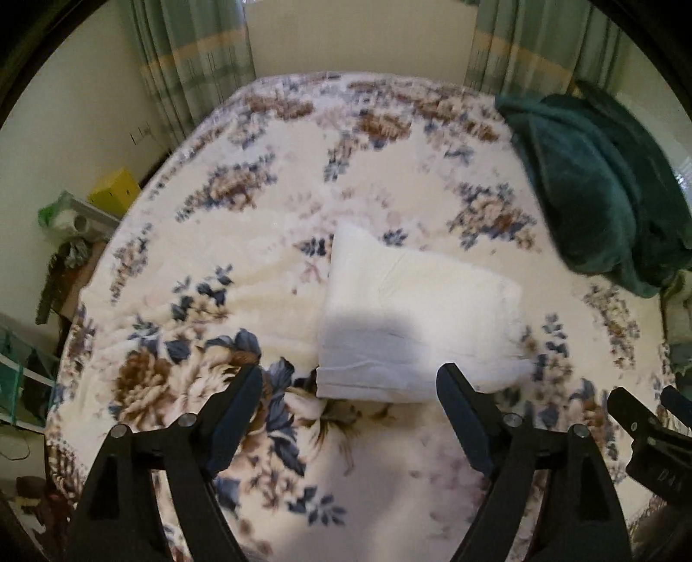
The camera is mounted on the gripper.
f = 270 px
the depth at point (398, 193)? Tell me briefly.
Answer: Looks like 43.3 centimetres.
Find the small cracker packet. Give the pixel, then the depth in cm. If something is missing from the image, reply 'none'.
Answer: none
